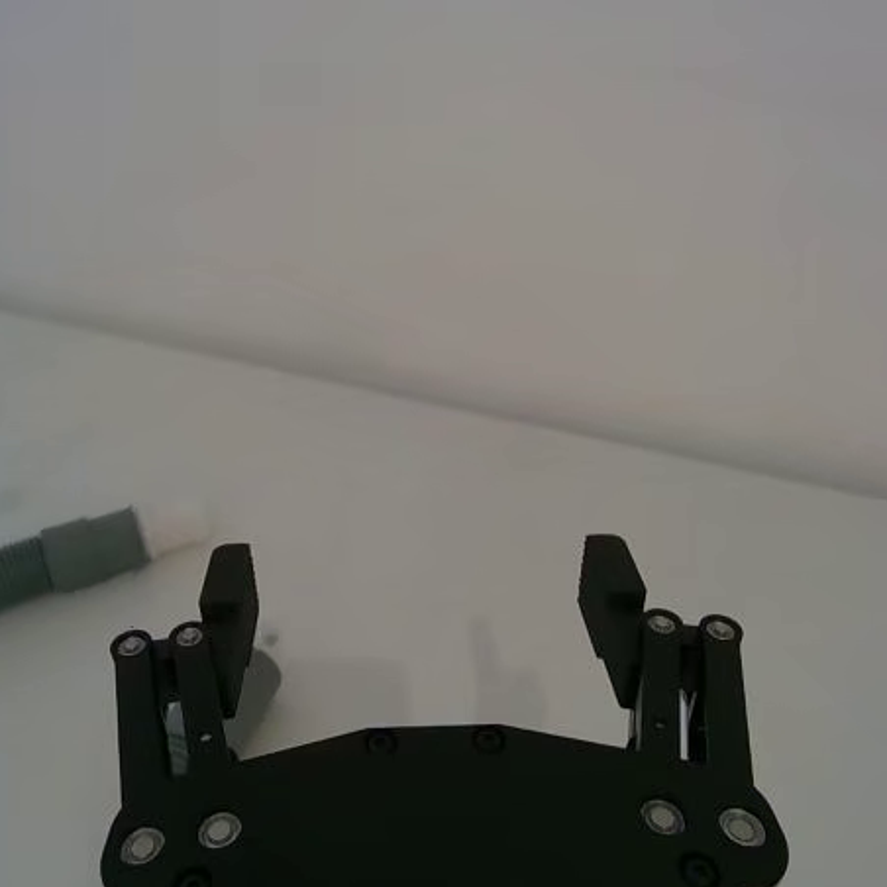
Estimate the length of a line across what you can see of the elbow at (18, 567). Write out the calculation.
Physical size ≈ 2.5 cm
Endpoints: (9, 544), (32, 600)
Size in the image = √((32 - 9)² + (600 - 544)²) = 61 px
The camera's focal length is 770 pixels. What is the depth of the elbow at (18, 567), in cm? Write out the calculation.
Distance from the camera = focal length × physical size / size in the image = 770 × 2.5 / 61 = 31.6 cm
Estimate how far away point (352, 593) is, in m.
0.319
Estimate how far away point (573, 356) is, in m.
0.389
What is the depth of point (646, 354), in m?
0.374
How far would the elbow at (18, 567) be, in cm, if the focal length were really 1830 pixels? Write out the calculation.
Distance from the camera = focal length × physical size / size in the image = 1830 × 2.5 / 61 = 75.0 cm
